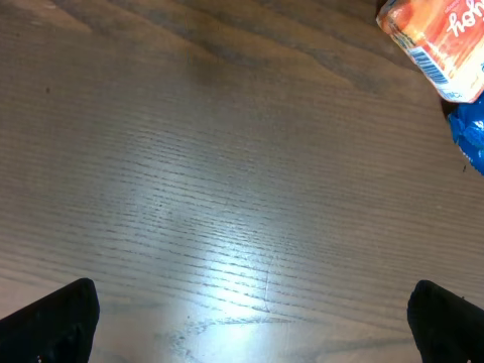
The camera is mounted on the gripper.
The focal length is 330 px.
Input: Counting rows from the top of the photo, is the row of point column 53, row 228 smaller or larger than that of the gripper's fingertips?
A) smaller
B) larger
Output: A)
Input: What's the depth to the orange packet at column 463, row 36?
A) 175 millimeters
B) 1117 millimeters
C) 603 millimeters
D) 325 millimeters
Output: A)
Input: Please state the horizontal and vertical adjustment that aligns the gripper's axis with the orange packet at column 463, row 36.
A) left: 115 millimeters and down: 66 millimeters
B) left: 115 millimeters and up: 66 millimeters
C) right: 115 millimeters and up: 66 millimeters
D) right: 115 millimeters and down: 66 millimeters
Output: C)
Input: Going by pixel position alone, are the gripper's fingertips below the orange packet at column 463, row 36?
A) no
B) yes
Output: B)
